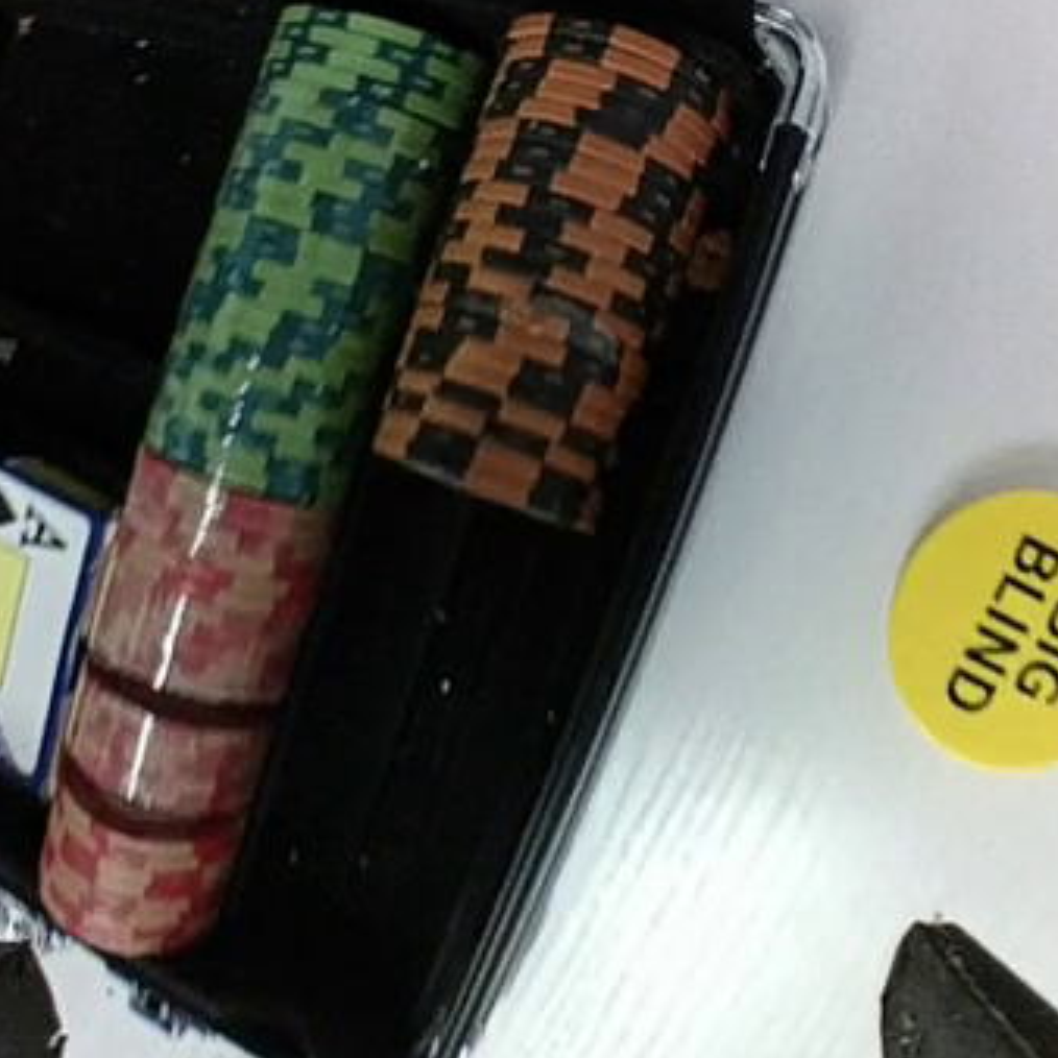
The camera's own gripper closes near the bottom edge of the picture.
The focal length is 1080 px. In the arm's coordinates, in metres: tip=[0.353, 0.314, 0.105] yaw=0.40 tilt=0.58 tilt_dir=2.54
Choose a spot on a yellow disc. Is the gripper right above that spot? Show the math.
Yellow disc: pixel (1028, 618)
Going straight down, the gripper lands at: (659, 747)
Gap right in the picture ≈ 0.067 m
Gap up in the picture ≈ 0.025 m
Picture right, in the arm's axes = (cos(yaw), sin(yaw)) = (cos(0.40), sin(0.40)) = (0.921, 0.389)
Picture up, in the arm's axes = (-sin(yaw), cos(yaw)) = (-0.389, 0.921)
Move = gap right * picture right + gap up * picture up = 0.067 * (0.921, 0.389) + 0.025 * (-0.389, 0.921) = (0.052, 0.049) m
New position = tip + move = (0.353, 0.314) + (0.052, 0.049) = (0.405, 0.363) m
Length of the move = sqrt(0.052^2 + 0.049^2) = 0.071 m
Lined up (within 0.02 m)? 0.071 >= 0.02, so no
